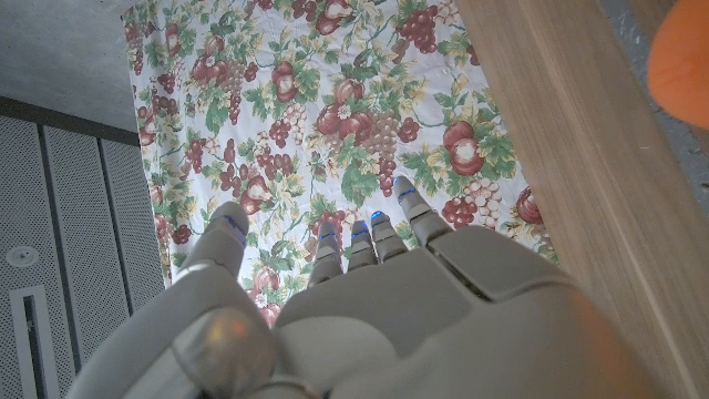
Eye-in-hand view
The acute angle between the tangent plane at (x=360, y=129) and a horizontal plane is 89 degrees.
